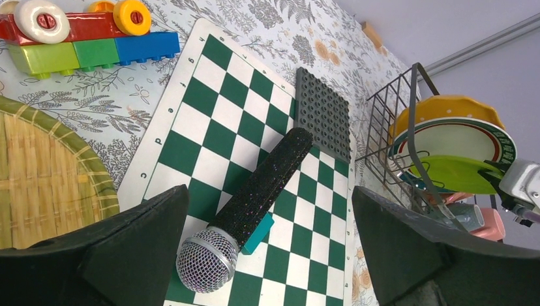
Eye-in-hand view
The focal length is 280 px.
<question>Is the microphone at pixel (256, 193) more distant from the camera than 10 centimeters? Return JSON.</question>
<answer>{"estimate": true}</answer>
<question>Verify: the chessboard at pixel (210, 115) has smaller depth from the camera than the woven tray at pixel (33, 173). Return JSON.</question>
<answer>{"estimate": false}</answer>
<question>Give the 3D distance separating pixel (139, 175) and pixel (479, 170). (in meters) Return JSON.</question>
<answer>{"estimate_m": 0.501}</answer>
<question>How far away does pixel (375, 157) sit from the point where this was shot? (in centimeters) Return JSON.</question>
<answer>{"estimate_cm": 56.0}</answer>
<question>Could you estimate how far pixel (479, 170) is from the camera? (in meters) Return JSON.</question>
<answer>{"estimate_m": 0.450}</answer>
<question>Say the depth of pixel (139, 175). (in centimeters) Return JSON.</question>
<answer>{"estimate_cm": 25.0}</answer>
